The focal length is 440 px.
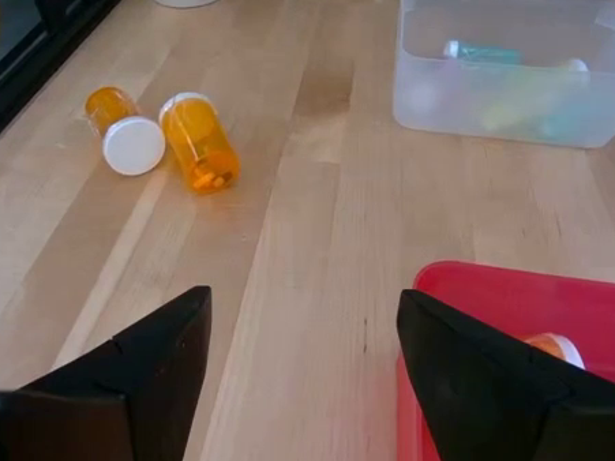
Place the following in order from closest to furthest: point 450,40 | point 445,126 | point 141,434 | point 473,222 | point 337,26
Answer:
1. point 141,434
2. point 473,222
3. point 445,126
4. point 450,40
5. point 337,26

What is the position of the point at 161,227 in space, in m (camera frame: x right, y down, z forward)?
(-0.102, -0.002, 0.298)

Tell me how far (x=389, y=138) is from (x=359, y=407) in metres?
0.223

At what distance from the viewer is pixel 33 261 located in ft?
0.895

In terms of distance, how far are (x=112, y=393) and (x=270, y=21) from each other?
1.665ft

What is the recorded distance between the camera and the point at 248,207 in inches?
12.39

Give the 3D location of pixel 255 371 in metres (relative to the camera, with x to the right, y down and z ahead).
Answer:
(-0.029, 0.077, 0.239)

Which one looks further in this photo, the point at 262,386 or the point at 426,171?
the point at 426,171

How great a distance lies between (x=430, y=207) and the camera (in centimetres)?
32.6

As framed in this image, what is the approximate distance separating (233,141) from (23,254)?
177mm

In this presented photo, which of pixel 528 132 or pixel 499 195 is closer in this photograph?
pixel 499 195

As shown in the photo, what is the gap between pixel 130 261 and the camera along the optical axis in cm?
27.8

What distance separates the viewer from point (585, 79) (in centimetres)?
32.4

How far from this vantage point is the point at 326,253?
0.294 meters

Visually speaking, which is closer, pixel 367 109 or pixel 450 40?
pixel 367 109

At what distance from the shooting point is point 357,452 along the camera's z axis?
218 millimetres

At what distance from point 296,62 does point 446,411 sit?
411 millimetres

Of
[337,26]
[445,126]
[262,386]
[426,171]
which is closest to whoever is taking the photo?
[262,386]

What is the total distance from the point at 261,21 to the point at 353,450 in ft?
1.463

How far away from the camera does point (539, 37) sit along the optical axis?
430 mm

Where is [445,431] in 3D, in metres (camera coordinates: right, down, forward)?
(0.026, 0.038, 0.085)

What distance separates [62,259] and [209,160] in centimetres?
11.9

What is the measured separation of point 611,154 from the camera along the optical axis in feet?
1.228
